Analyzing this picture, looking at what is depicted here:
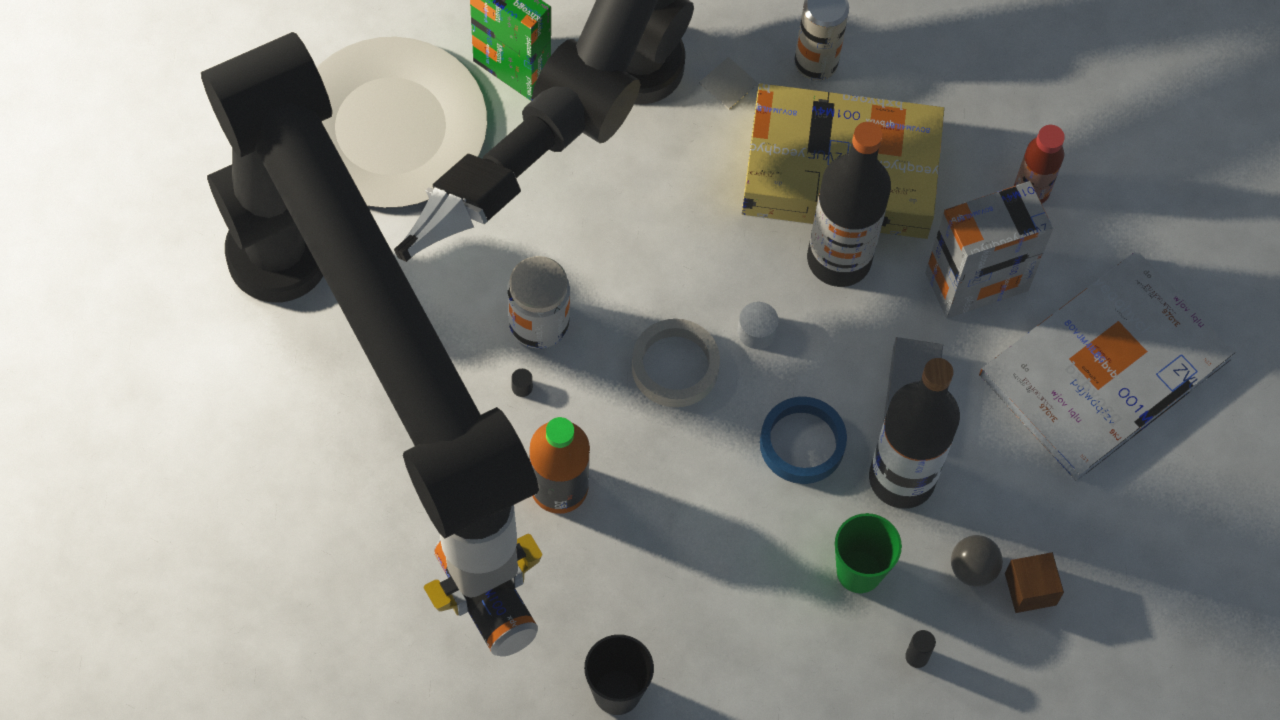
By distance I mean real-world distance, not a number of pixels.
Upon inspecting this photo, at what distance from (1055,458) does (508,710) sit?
679mm

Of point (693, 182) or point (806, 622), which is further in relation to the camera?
point (693, 182)

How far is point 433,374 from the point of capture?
2.445 m

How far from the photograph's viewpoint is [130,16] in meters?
3.174

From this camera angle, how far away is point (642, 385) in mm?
2981

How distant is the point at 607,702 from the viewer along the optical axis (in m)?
2.781

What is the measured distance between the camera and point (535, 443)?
283.5cm

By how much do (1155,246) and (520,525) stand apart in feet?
2.677

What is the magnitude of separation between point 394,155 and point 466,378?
0.296 meters

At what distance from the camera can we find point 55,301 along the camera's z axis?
302.3cm

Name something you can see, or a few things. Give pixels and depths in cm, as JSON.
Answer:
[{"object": "cap", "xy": [522, 382], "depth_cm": 297.1}]

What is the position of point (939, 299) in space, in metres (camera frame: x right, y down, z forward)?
(0.345, -0.070, 3.051)

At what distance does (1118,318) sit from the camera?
3.033 meters

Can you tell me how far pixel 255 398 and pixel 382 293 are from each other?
566 millimetres

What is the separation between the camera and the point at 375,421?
9.765 ft

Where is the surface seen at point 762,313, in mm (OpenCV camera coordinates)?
(139, -53, 3009)

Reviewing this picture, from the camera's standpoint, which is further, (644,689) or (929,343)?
(929,343)
